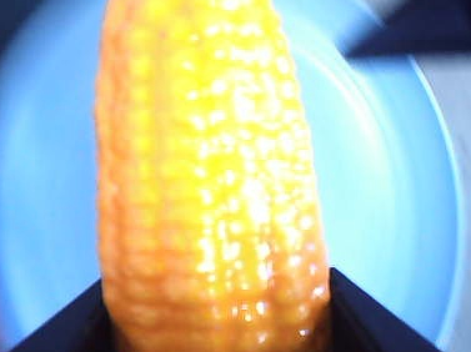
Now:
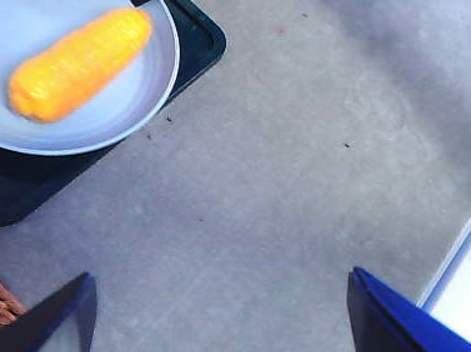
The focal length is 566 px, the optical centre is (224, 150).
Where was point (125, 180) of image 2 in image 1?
hidden
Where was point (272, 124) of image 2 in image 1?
hidden
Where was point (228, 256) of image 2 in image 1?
hidden
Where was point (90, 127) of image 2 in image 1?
hidden
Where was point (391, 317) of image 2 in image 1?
on the gripper
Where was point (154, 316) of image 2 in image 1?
hidden
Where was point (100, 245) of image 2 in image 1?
hidden
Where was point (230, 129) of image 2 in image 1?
hidden
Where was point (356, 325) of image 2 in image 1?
on the gripper
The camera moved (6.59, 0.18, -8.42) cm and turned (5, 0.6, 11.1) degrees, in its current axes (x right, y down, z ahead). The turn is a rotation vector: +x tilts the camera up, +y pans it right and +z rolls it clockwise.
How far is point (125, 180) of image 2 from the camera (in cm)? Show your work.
Same point in image 1: hidden, so can't triangulate
Depth by eye ~ 46.0 cm
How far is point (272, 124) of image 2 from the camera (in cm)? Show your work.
Same point in image 1: hidden, so can't triangulate
Depth by eye ~ 52.6 cm
